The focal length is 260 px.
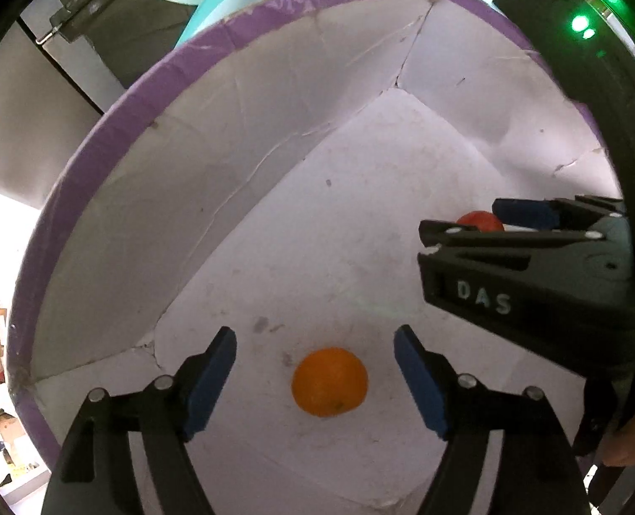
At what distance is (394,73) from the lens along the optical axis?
0.540 feet

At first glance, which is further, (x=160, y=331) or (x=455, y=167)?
(x=455, y=167)

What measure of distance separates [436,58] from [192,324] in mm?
259

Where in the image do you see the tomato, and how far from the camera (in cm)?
(481, 220), 14.4 cm

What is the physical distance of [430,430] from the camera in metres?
0.149

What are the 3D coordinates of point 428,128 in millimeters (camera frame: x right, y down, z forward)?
(92, -107, 182)

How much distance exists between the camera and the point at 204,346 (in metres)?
0.149

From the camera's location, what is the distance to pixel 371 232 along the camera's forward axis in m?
0.166

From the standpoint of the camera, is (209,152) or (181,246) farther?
(181,246)

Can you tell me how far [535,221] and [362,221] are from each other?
4.40 inches

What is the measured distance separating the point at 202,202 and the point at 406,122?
0.543 feet

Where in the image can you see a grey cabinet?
(32, 115)

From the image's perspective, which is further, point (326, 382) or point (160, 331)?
point (160, 331)

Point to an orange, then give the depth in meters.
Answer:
[329,381], 0.120 meters

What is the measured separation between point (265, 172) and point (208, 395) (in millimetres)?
122

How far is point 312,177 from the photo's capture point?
0.169m

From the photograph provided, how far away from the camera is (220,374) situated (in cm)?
9.1

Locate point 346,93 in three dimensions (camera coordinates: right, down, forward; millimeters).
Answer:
(19, -108, 145)

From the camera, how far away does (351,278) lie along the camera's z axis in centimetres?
16.1

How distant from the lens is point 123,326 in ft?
0.350
